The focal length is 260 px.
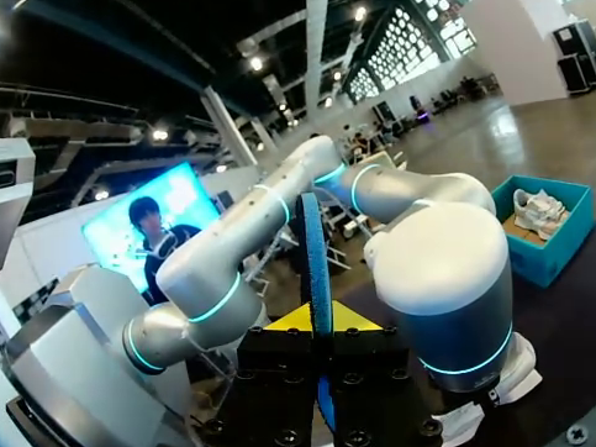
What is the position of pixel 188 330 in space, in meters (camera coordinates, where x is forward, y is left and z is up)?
(0.387, 0.189, -0.181)

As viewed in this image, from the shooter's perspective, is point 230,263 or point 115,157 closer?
point 230,263

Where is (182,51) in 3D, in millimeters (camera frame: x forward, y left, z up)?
(4077, 2491, 3431)

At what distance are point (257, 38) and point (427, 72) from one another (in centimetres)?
511.3

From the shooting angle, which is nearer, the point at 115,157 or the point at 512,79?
the point at 512,79

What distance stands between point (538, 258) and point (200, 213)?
2.02 meters

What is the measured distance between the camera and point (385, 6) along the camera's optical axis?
16.958 feet

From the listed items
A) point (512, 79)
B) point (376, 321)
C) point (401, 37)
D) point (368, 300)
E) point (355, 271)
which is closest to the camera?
point (376, 321)

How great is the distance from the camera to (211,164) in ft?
24.29

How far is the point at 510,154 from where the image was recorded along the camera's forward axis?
2.67m

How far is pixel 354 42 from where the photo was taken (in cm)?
670.4

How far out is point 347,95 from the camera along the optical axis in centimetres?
749.9

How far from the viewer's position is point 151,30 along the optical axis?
308.4 centimetres

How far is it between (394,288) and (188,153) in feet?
25.54

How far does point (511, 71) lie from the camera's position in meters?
3.41

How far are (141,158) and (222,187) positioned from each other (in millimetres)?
2560

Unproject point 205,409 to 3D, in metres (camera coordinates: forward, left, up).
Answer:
(1.891, 0.923, -1.762)

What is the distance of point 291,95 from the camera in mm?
7539

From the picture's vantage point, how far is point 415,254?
0.495ft

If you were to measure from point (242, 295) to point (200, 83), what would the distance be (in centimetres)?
624.0

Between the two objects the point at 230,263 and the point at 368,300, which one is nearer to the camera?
the point at 230,263

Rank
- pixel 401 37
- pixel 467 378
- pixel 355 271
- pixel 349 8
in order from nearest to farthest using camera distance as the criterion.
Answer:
1. pixel 467 378
2. pixel 355 271
3. pixel 349 8
4. pixel 401 37

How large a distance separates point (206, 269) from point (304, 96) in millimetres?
8256
